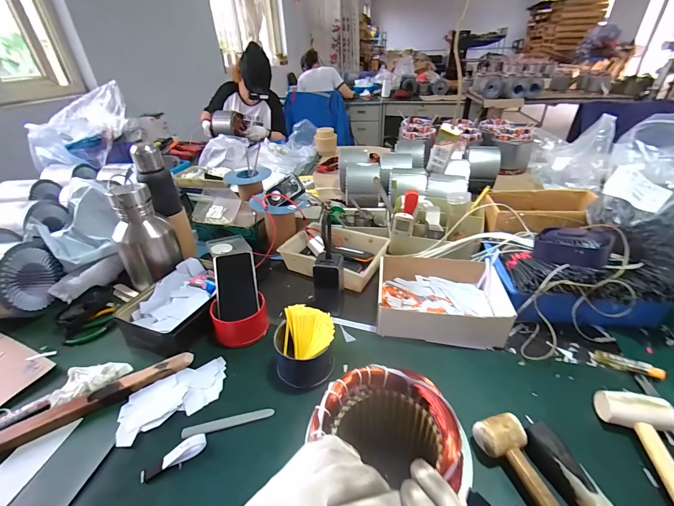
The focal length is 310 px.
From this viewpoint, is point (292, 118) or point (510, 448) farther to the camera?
point (292, 118)

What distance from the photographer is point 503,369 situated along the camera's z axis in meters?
0.55

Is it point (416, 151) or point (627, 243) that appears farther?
point (416, 151)

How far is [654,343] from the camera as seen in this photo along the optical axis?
1.888ft

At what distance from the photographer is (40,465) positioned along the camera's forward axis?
433 millimetres

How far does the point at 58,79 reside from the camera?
181.9 centimetres

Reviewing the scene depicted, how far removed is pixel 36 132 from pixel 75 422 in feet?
3.72

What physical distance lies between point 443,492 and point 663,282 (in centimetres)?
58.0

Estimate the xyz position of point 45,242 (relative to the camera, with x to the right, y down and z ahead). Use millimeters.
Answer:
(-672, -25, 716)

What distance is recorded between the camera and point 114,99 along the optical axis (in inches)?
51.72

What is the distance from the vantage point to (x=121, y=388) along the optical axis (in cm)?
50.5

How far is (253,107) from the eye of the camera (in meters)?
1.91

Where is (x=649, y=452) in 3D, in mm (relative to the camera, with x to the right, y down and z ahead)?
(411, 263, 409)

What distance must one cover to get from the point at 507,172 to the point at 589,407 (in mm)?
1099

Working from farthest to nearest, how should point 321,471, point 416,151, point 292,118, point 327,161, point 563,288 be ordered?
point 292,118 → point 327,161 → point 416,151 → point 563,288 → point 321,471

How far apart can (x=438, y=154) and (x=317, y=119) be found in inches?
74.42

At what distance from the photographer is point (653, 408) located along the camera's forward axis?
0.43m

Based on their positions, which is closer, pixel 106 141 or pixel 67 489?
pixel 67 489

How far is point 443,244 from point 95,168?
1256 millimetres

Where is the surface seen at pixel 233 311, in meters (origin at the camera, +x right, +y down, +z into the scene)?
(-0.204, 0.116, 0.616)

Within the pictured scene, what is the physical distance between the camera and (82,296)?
704 mm

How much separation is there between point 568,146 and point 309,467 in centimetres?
146.2

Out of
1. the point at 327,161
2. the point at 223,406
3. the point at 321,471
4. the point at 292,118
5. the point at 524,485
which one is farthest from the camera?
the point at 292,118
